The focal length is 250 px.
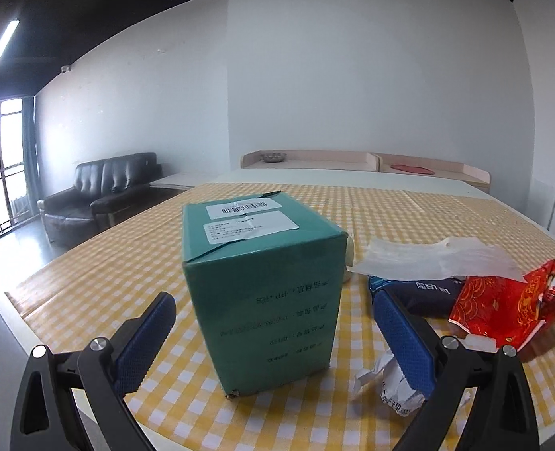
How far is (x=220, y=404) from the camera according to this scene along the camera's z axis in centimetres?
14.4

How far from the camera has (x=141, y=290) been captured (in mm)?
277

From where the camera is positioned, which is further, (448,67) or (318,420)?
(448,67)

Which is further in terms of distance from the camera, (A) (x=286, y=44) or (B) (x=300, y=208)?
(A) (x=286, y=44)

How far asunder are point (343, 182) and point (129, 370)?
90.0 centimetres

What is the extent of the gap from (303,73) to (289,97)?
0.708ft

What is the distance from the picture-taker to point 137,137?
229.7 cm

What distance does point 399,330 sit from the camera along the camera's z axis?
0.296 ft

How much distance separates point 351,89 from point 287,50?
0.545m

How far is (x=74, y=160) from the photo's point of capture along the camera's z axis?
2.685 meters

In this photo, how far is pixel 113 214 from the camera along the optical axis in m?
1.652

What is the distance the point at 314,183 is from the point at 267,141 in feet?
3.314

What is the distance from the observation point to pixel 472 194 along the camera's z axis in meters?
0.750

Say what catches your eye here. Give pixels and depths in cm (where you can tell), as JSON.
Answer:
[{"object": "dark blue wrapper", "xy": [422, 295], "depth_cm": 23.2}, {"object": "teal cardboard box", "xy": [263, 291], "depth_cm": 12.0}, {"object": "crumpled paper ball", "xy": [390, 383], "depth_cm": 12.8}, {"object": "white table", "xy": [394, 178]}, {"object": "red patterned bag", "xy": [510, 307]}, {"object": "black sofa", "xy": [103, 192]}]

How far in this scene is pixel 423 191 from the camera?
2.540ft

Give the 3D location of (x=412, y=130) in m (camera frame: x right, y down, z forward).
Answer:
(0.961, -0.671, 1.455)

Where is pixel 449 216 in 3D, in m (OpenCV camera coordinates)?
(0.444, -0.020, 0.521)

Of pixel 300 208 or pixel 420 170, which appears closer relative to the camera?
pixel 300 208
